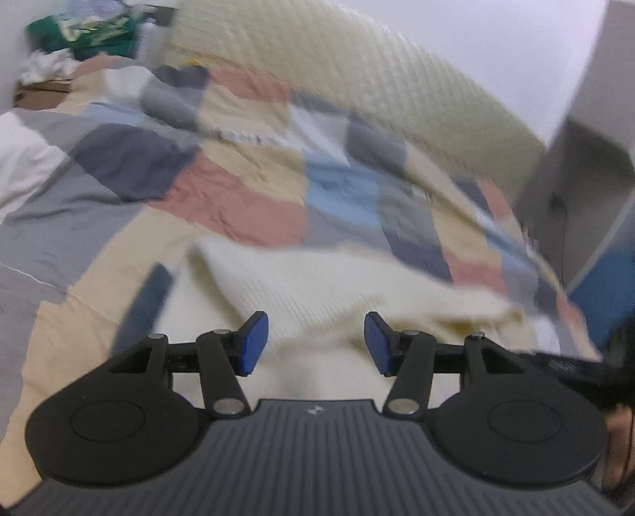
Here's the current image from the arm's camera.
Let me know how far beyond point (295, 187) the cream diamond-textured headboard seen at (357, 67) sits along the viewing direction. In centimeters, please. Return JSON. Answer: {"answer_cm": 35.0}
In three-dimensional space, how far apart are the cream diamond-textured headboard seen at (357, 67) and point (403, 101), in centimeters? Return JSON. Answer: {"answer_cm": 22.7}
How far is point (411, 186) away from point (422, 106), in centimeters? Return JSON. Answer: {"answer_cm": 53.5}
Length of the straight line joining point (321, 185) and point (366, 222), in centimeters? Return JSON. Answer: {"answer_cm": 12.9}
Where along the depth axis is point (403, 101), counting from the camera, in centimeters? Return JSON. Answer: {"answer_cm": 104.1}
